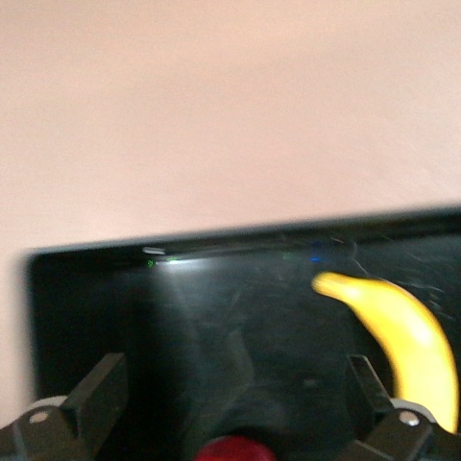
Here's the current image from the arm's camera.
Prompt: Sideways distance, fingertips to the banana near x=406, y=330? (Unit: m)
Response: 0.109 m right.

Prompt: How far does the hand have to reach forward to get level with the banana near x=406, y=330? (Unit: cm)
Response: About 8.4 cm.

